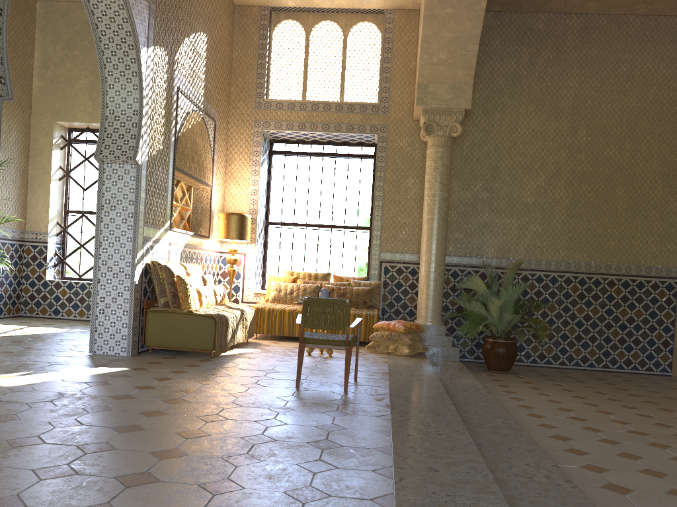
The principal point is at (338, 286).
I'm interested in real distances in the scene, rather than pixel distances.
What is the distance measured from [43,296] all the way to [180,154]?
635 cm

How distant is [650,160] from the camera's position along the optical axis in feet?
44.6

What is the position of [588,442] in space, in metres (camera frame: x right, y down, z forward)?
(3.09, 1.94, 7.23)

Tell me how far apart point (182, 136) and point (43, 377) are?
222 inches

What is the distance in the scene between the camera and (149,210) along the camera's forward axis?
9940 millimetres

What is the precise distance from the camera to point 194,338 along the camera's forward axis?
384 inches

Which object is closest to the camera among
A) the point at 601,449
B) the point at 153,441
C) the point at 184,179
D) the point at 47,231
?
the point at 153,441

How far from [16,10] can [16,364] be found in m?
10.1

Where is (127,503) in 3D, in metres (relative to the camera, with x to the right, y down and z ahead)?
(-1.33, 1.37, 3.67)

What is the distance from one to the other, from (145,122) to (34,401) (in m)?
5.16

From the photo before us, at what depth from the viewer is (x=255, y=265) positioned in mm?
14409

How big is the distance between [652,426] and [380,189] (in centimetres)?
801

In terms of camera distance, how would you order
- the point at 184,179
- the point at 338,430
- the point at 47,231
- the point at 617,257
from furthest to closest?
the point at 47,231, the point at 617,257, the point at 184,179, the point at 338,430

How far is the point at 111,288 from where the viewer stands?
9.47 meters

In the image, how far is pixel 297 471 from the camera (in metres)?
4.45

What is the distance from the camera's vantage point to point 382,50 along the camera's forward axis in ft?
46.9

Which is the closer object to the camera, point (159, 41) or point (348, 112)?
point (159, 41)

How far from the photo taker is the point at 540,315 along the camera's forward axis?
13839mm

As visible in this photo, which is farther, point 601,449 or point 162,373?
point 162,373

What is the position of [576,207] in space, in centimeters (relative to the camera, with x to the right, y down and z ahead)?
(558, -185, 1375)

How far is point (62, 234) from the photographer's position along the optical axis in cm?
1540

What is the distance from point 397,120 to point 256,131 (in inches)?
136

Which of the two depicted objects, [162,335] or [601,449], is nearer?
[601,449]
